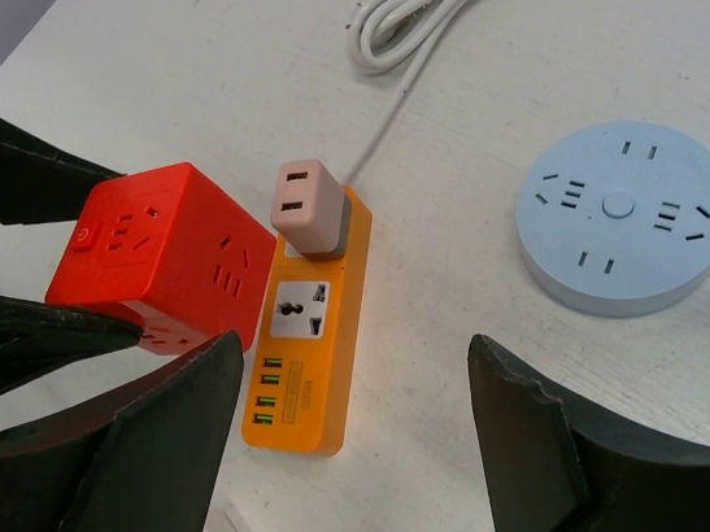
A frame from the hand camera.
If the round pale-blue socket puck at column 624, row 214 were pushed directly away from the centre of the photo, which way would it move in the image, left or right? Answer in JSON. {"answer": "right"}
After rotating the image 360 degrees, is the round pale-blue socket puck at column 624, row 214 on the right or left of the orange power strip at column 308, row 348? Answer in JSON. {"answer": "right"}
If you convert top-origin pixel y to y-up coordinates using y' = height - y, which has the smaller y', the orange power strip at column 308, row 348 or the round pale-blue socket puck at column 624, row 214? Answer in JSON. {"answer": "the orange power strip"}
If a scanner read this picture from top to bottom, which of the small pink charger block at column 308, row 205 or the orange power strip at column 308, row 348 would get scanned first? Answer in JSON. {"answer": "the small pink charger block"}
